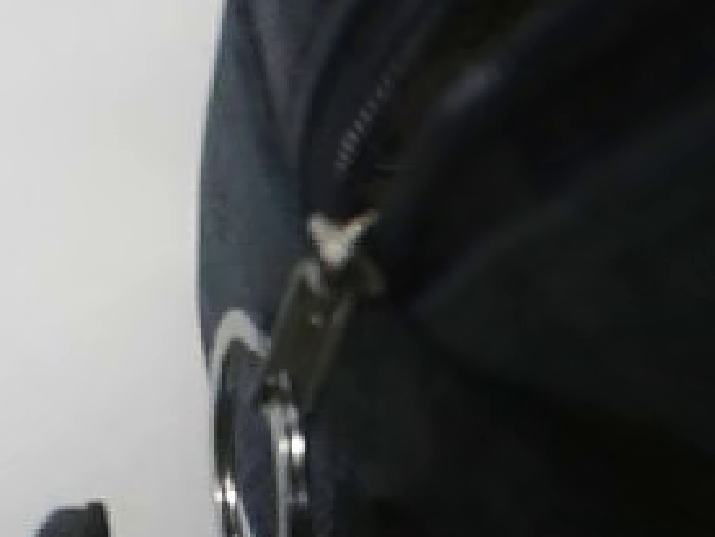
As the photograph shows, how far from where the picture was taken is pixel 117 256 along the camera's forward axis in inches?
7.67

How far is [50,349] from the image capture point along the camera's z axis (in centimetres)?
18.4

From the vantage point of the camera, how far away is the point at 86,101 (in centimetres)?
21.1

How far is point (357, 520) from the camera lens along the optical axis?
0.361ft

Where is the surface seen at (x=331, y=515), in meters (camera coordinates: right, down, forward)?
(-0.002, 0.023, 0.118)

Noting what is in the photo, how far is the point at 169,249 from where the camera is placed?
0.646ft

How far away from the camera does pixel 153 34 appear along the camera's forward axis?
222mm

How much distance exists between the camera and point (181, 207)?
202 mm

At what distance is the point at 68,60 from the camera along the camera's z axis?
215 mm

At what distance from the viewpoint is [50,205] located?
19.8 cm
